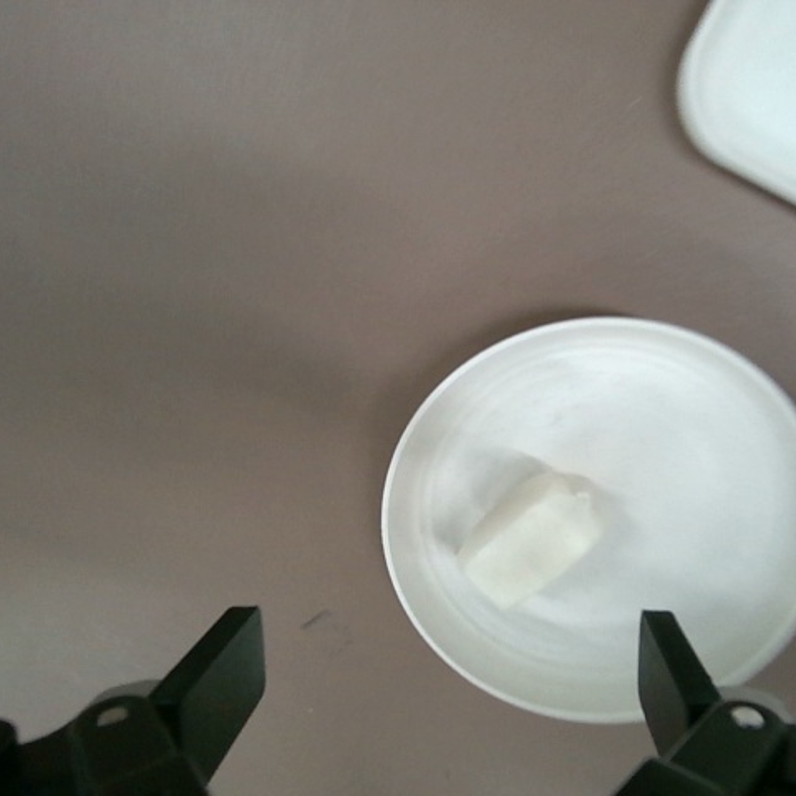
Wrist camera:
Prompt: Determine the axial distance between the fingertips and the plate at (702,460). Reply in plain English.
Response: Still 127 millimeters.

Prompt: In the image from the wrist camera, what shift lines the gripper up on the plate at (702,460)? Reply in plain English.
Response: Shift 105 millimeters right and 26 millimeters up.

